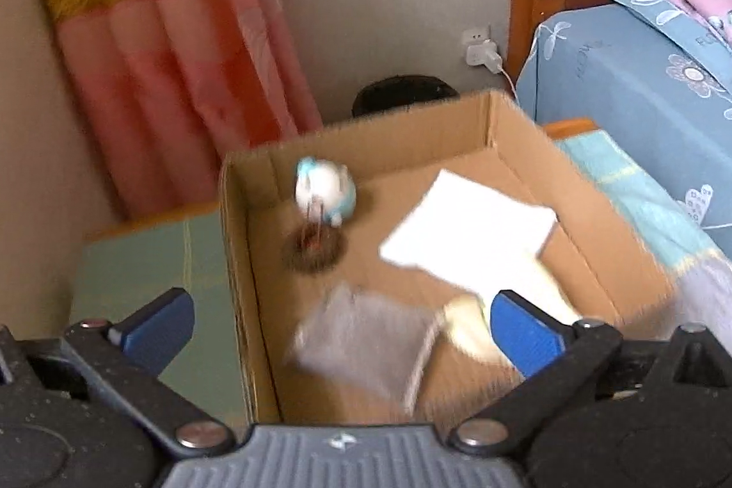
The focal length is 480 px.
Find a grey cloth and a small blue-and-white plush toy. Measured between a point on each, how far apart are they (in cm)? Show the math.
Grey cloth: pixel (373, 342), depth ≈ 28.1 cm
Small blue-and-white plush toy: pixel (324, 191), depth ≈ 36.1 cm
Difference in the image plane ≈ 9.7 cm
Depth difference = 36.1 − 28.1 = 8.0 cm
Straight-line distance = √(difference in the image plane² + depth difference²) = √(9.7² + 8.0²) = 12.6 cm
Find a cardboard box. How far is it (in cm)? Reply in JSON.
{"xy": [480, 136], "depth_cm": 43.8}
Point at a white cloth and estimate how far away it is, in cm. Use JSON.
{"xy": [469, 235], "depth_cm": 35.3}
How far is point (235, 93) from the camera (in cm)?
67.2
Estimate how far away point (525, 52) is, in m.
1.068
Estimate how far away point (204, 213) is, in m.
0.434
